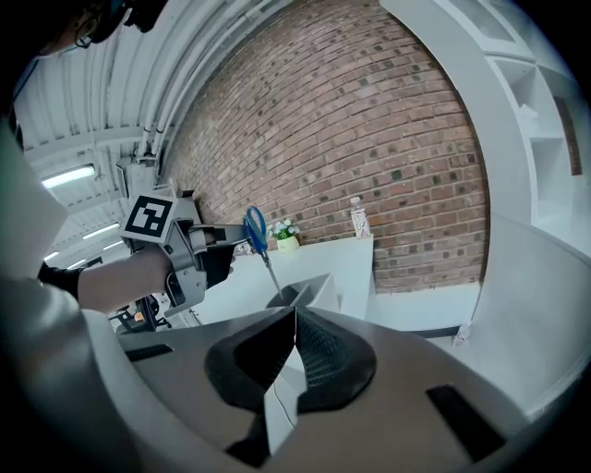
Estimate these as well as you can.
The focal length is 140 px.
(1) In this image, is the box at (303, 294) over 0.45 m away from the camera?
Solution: no
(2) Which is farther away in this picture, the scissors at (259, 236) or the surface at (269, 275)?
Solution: the surface at (269, 275)
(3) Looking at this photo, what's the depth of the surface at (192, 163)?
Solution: about 1.194 m
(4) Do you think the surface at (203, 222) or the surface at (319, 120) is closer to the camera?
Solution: the surface at (319, 120)
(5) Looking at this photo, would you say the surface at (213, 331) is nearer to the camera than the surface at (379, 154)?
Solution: yes
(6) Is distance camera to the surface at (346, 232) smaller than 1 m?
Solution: yes
